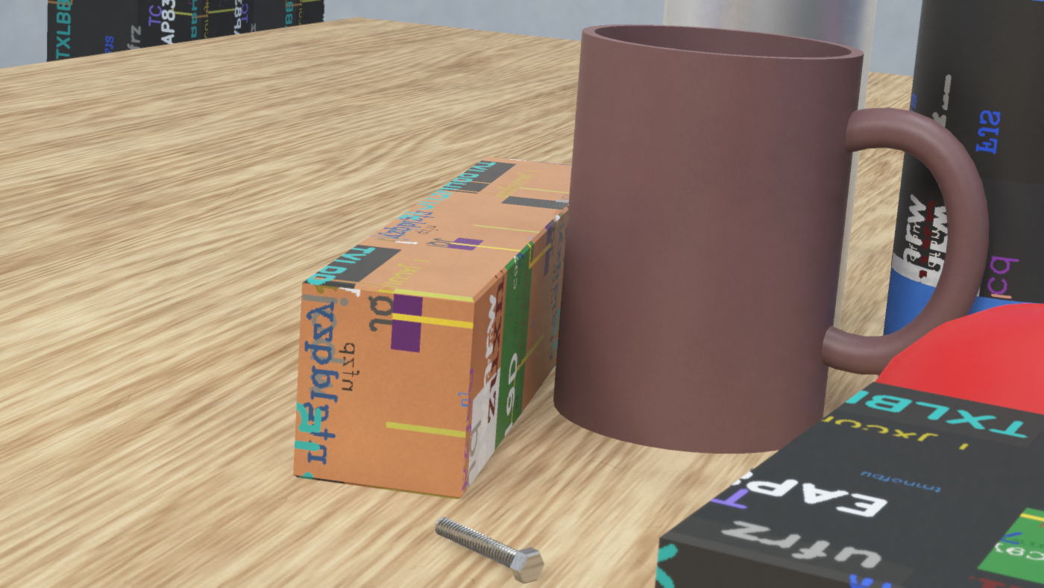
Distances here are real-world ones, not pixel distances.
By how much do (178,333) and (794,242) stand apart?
0.18m

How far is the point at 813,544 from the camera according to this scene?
23.1cm

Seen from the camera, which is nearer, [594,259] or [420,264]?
[420,264]

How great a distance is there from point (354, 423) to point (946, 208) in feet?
0.51

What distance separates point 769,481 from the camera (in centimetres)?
25.3

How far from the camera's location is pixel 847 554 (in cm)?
22.8

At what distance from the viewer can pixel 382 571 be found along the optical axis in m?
0.38

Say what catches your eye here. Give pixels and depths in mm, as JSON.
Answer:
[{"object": "box", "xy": [433, 333], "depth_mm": 417}]

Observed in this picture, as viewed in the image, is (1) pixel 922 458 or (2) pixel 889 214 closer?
(1) pixel 922 458

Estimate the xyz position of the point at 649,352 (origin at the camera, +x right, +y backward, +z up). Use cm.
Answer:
(3.1, -46.8, -1.4)

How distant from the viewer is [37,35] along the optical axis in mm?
4359

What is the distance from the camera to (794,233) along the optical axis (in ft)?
1.52

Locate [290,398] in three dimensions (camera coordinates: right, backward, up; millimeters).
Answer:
(-60, -492, -27)

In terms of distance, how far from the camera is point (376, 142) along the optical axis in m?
0.91

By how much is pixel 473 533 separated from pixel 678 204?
10.8 cm

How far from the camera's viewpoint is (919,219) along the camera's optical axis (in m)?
0.49

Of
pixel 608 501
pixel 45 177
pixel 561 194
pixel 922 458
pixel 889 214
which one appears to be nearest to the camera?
pixel 922 458

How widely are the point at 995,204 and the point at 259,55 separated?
803 mm
